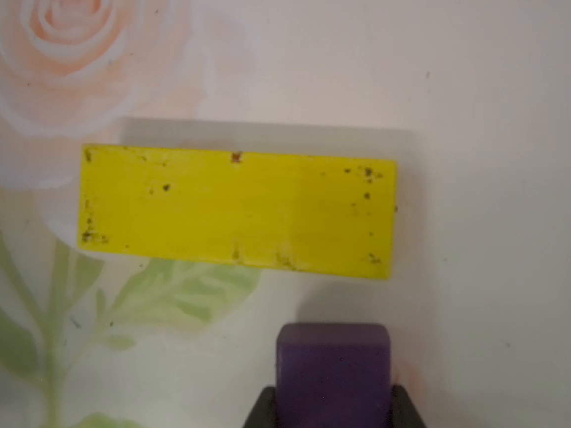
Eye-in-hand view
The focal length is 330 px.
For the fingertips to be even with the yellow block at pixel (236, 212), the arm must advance 1.7 centimeters.
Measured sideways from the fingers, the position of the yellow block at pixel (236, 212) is 2.6 centimeters left.
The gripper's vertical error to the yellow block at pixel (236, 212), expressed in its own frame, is 4.6 centimeters up.
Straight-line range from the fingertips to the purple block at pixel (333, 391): 1.2 centimeters.
